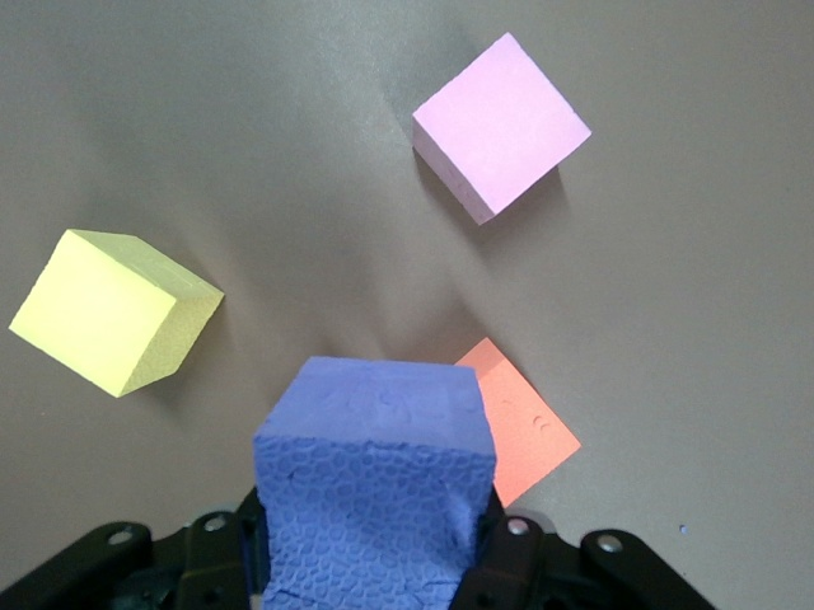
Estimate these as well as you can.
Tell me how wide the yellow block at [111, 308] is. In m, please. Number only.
0.082
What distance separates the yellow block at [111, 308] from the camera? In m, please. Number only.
0.238
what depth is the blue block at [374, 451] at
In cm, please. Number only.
11.5
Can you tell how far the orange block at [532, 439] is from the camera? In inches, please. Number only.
9.5
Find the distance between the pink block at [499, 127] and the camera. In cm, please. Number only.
23.1
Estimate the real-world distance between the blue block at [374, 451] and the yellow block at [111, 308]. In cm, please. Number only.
18.8
